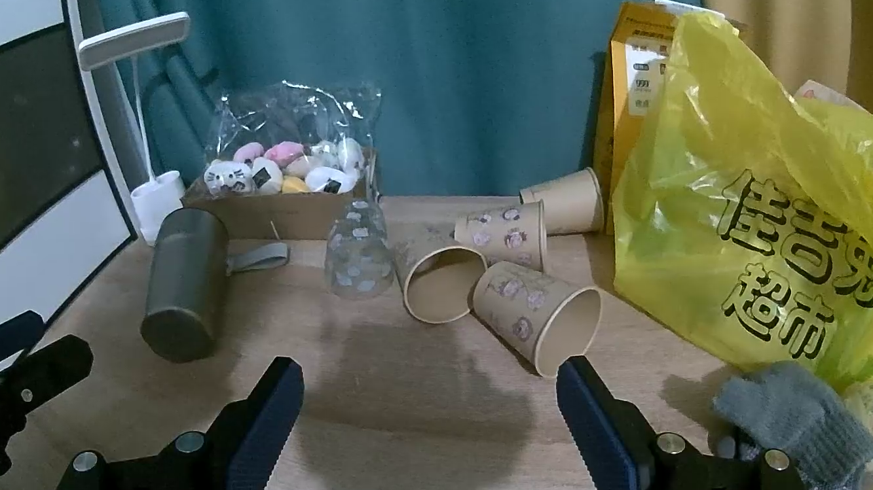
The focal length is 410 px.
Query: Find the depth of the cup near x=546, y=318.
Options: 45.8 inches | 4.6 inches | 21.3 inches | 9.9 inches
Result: 9.9 inches
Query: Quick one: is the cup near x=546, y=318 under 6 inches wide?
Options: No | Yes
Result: Yes
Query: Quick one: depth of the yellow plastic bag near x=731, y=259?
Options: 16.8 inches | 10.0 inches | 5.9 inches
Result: 10.0 inches
